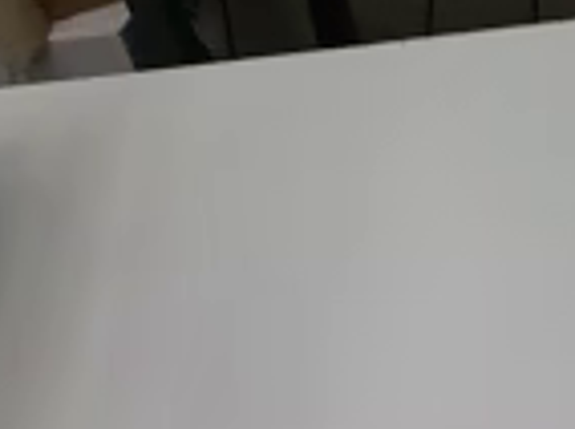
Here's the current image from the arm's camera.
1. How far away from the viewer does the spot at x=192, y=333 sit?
584 millimetres
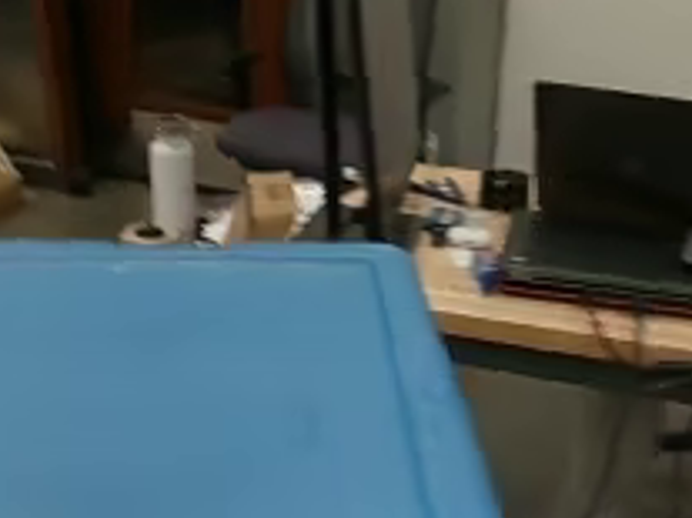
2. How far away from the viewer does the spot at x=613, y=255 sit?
1297 millimetres
